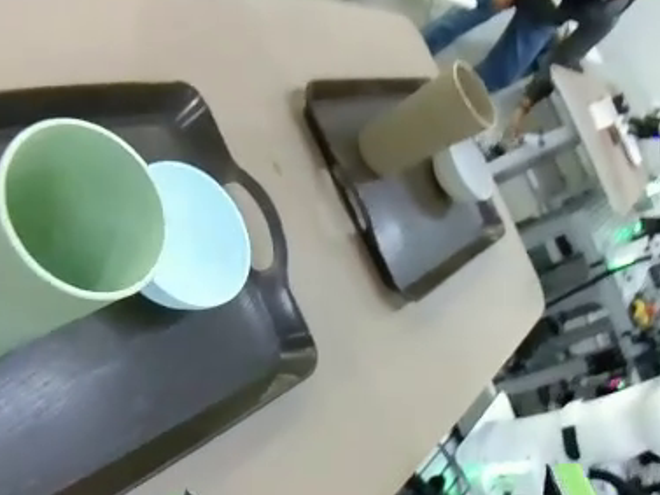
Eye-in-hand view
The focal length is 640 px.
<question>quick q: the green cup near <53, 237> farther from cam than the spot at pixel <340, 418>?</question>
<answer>No.</answer>
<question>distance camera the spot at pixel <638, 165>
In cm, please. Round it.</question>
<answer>Approx. 283 centimeters.</answer>
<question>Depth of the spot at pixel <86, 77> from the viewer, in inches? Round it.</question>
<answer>Approx. 20 inches.</answer>
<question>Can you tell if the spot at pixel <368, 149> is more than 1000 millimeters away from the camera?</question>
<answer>No.</answer>
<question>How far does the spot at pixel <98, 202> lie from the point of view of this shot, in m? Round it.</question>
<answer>Approx. 0.32 meters.</answer>
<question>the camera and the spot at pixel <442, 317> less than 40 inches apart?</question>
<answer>Yes.</answer>
